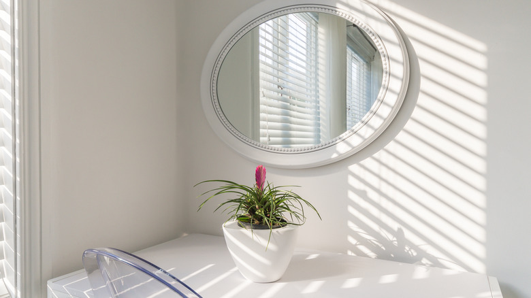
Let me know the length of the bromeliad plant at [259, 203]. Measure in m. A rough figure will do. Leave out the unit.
0.28

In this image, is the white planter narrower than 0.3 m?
Yes

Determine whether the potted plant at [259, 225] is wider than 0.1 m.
Yes

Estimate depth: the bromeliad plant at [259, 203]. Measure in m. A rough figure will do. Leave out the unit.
1.05

